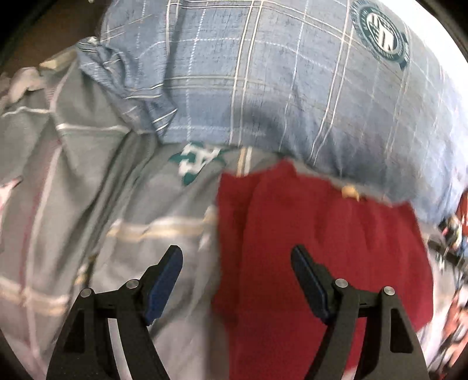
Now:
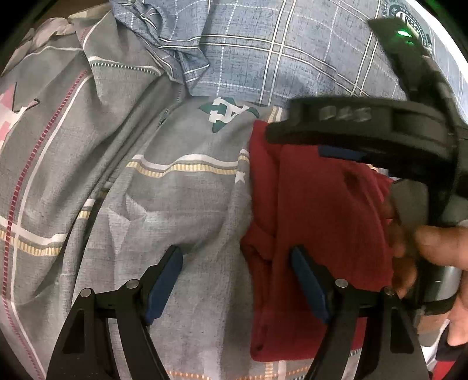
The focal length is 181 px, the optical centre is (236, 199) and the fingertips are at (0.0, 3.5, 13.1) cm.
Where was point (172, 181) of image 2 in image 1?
[149, 245]
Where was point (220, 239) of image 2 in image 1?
[193, 300]
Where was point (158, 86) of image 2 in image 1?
[128, 144]
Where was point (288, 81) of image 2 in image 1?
[255, 118]
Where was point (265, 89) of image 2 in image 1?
[234, 128]
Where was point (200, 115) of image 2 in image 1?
[170, 169]
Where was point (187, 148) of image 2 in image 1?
[160, 208]
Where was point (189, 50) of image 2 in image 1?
[154, 99]
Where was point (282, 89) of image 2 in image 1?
[250, 126]
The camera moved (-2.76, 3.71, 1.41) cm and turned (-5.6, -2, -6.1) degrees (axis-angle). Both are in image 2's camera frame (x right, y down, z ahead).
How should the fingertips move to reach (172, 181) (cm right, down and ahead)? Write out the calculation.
Same point in image 1: (149, 245)
Lens distortion: too large to triangulate
Depth ≈ 15.6 cm
Right of the camera ≈ -5.7 cm
Down from the camera ≈ -1.6 cm
Offset = (right, down, depth) - fingertips = (-5.7, -1.6, 15.6) - (0.0, 3.5, 13.1) = (-5.7, -5.1, 2.5) cm
Between the fingers? no
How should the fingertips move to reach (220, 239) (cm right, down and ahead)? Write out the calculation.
Same point in image 1: (193, 300)
Lens distortion: too large to triangulate
Depth ≈ 12.5 cm
Right of the camera = (x - centre x) * depth / focal length = (220 - 236) * 12.5 / 181 = -1.1 cm
Down from the camera = (y - centre y) * depth / focal length = (239 - 199) * 12.5 / 181 = 2.8 cm
Offset = (right, down, depth) - fingertips = (-1.1, 2.8, 12.5) - (0.0, 3.5, 13.1) = (-1.1, -0.7, -0.6) cm
Between the fingers? yes
